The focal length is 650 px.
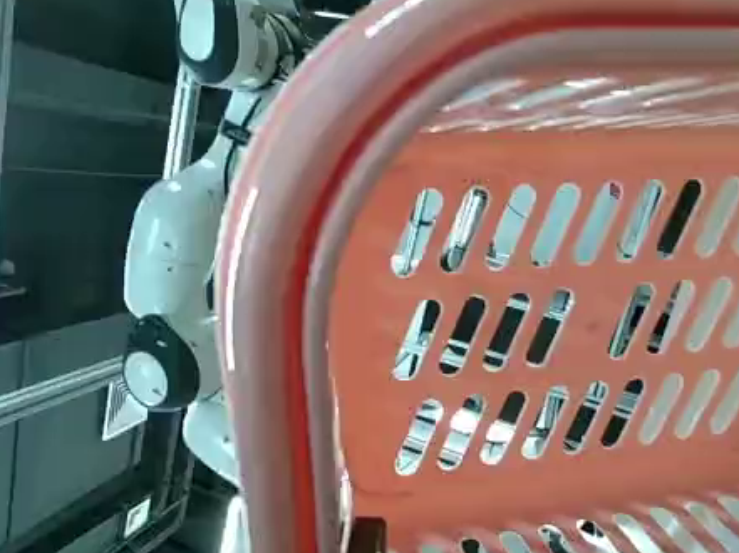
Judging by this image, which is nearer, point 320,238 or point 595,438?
point 320,238

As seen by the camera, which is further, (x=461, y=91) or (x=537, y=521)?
(x=537, y=521)

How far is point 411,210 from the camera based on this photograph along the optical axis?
22.5 centimetres

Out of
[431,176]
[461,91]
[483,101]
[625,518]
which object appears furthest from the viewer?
[625,518]

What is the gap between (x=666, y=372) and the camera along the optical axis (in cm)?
25.6

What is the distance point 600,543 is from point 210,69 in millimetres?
669

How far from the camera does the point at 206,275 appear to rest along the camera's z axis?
0.849 metres

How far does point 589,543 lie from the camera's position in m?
0.237

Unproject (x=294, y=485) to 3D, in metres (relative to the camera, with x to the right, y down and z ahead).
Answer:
(-0.011, 0.029, 0.089)

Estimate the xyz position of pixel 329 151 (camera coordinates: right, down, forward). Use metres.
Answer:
(-0.005, -0.015, 0.082)

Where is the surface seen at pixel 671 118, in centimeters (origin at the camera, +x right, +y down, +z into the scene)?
(9.6, -5.0, 20.6)

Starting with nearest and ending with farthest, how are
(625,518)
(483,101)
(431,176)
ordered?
(483,101)
(431,176)
(625,518)

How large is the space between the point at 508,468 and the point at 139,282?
674 mm

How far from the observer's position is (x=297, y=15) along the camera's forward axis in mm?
739

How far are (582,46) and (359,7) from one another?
693 millimetres

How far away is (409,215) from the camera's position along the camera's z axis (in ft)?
0.738

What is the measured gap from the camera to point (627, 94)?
12.0 centimetres

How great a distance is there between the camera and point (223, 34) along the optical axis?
2.405ft

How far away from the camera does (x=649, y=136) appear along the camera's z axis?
22.8cm

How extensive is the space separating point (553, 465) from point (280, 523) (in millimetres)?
191

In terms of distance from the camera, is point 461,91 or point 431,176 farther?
point 431,176

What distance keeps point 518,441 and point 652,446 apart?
0.058 m

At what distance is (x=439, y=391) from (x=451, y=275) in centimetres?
4.6
